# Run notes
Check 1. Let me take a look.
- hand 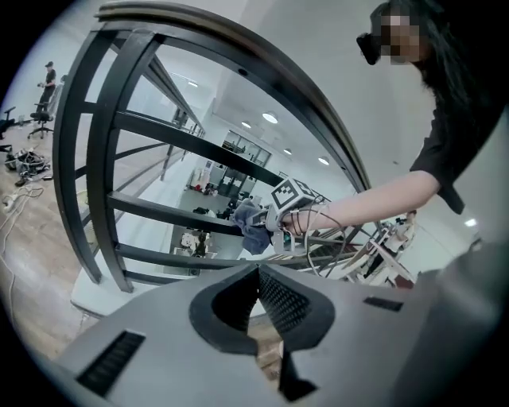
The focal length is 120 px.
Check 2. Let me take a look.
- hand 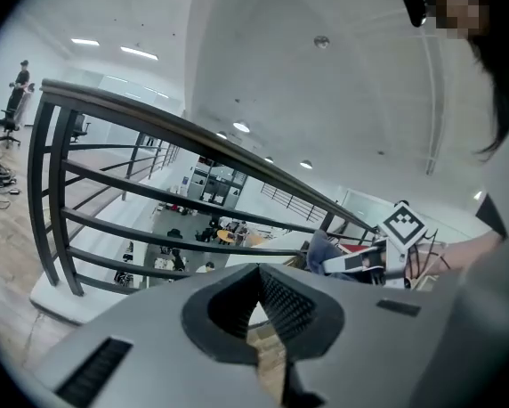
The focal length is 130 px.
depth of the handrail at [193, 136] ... 397 mm
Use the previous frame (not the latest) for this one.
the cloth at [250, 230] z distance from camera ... 319 mm
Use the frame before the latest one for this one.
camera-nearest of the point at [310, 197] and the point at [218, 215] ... The point at [310, 197]
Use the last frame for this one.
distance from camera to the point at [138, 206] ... 1445 mm
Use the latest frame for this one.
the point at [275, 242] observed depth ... 3328 mm
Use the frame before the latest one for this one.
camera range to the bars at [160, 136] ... 172 mm
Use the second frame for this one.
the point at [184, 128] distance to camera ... 374 mm
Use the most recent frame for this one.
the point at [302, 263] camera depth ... 1129 mm
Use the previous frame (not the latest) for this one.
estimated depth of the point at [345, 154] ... 347 mm
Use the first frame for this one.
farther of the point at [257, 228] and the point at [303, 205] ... The point at [257, 228]
